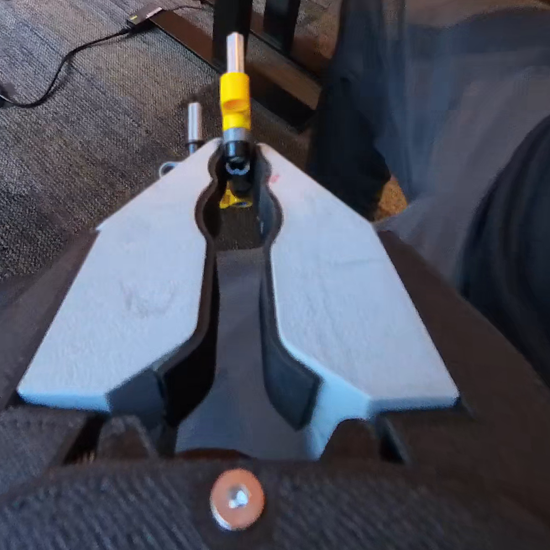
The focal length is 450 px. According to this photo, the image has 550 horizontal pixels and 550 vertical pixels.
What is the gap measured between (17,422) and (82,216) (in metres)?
0.89

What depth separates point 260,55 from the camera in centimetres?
115.1

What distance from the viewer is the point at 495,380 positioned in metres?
0.07

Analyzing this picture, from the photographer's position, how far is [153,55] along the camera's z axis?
1.09 meters

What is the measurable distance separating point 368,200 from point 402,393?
66.5 centimetres

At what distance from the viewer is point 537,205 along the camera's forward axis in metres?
0.21

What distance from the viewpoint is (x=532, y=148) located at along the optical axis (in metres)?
0.24

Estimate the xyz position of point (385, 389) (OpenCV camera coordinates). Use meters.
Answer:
(0.016, 0.016, 0.071)

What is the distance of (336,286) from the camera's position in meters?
0.09

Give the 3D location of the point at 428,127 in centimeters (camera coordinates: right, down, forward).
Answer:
(12.4, -12.2, 35.5)

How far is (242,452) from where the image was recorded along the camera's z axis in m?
0.23

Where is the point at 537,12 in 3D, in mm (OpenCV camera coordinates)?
(226, -227, 365)

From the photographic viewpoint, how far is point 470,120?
0.33 m

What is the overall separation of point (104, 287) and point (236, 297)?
19.8cm

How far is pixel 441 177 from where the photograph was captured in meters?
0.32
